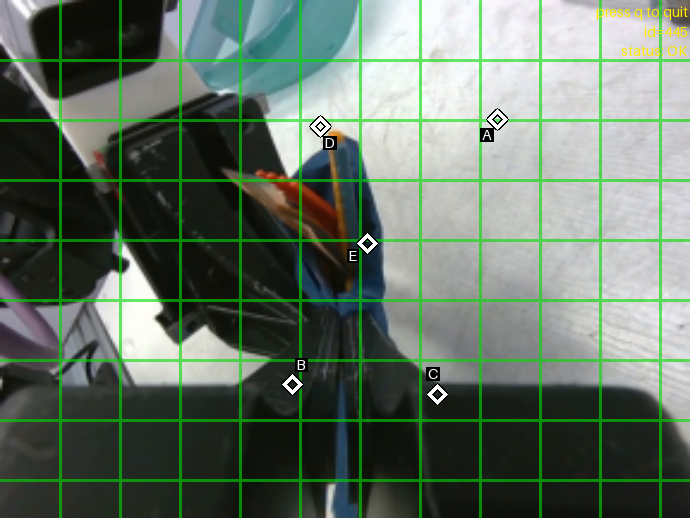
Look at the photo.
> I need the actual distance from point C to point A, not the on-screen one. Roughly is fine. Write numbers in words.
Thirty centimetres
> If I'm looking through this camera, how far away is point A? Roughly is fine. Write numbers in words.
Twenty-nine centimetres
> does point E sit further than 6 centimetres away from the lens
Yes
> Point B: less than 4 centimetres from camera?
No
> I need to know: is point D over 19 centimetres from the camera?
Yes
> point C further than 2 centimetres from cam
Yes
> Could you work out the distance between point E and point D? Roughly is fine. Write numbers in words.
Thirty-three centimetres
